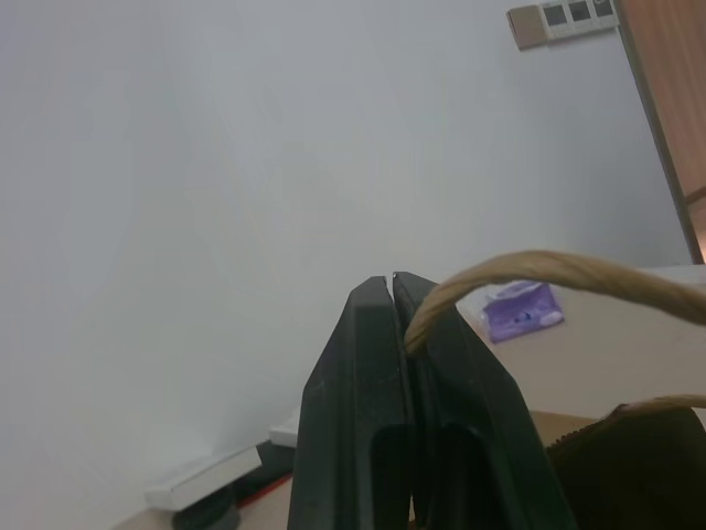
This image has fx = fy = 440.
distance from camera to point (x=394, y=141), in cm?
80.6 centimeters
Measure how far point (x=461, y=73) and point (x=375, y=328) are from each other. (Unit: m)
0.917 meters
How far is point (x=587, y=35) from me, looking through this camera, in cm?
101.1 centimeters
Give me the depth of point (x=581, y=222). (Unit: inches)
37.0 inches
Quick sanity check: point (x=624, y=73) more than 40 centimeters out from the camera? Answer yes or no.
Yes
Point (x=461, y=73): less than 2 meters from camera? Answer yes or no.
Yes
